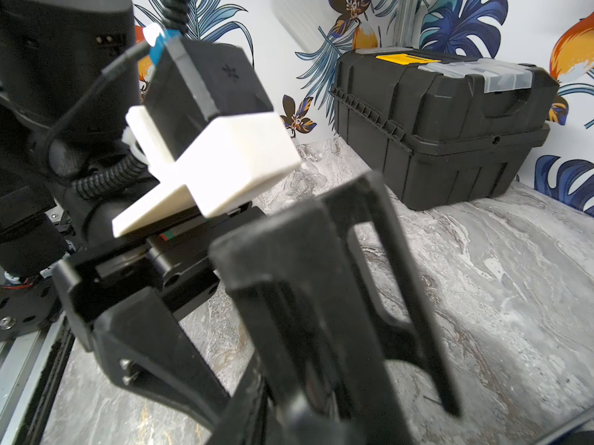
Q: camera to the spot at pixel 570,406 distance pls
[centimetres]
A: 20.4 cm
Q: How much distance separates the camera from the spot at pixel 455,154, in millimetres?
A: 342 mm
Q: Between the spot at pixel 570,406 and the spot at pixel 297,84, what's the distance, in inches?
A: 26.7 in
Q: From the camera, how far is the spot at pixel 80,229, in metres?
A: 0.135 m
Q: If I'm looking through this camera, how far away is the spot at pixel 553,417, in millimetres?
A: 199 mm
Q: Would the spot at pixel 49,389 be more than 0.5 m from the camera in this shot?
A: nope
